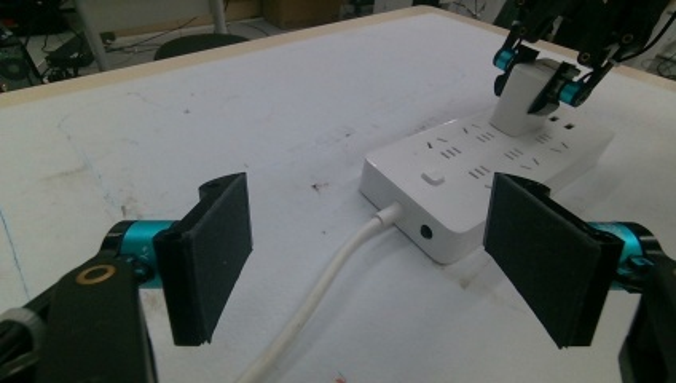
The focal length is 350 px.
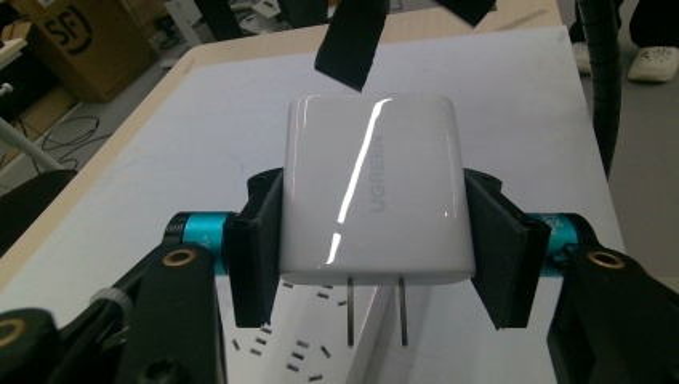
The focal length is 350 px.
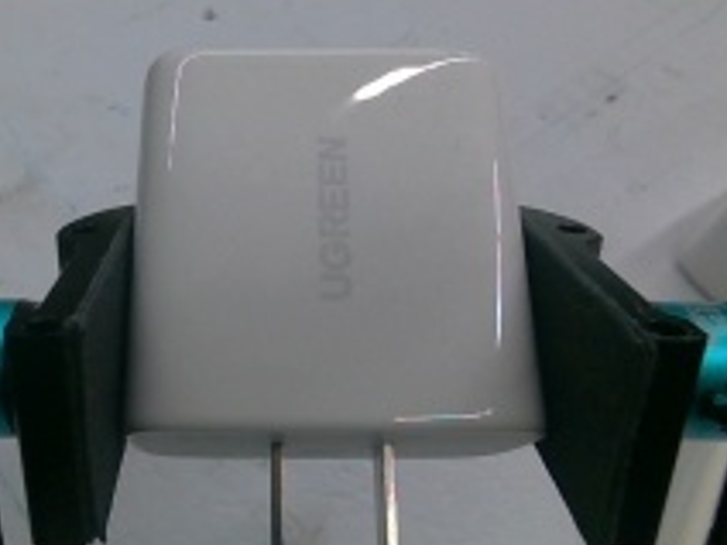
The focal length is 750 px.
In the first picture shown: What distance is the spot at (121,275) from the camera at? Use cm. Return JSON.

{"answer_cm": 6.2}

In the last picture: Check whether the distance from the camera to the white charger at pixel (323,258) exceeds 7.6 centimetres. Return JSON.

{"answer": true}

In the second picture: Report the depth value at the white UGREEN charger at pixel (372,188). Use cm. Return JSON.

{"answer_cm": 9.5}

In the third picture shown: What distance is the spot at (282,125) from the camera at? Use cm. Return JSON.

{"answer_cm": 10.1}

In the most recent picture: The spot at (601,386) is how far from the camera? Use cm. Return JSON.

{"answer_cm": 8.5}

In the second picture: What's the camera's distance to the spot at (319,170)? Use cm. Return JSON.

{"answer_cm": 9.7}

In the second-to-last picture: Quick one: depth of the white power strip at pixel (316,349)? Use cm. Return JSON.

{"answer_cm": 18.9}

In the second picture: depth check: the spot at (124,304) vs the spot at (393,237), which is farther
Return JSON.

{"answer": "spot at (393,237)"}

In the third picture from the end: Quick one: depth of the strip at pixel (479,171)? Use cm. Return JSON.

{"answer_cm": 23.5}

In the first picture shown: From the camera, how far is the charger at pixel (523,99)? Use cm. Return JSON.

{"answer_cm": 25.8}

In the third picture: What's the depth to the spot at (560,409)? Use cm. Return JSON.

{"answer_cm": 9.4}

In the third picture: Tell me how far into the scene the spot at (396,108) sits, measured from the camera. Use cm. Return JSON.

{"answer_cm": 10.4}

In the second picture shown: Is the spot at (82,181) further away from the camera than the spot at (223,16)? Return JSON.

{"answer": false}

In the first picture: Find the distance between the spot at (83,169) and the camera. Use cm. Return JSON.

{"answer_cm": 24.8}

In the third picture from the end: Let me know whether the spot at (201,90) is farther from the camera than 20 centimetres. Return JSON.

{"answer": true}

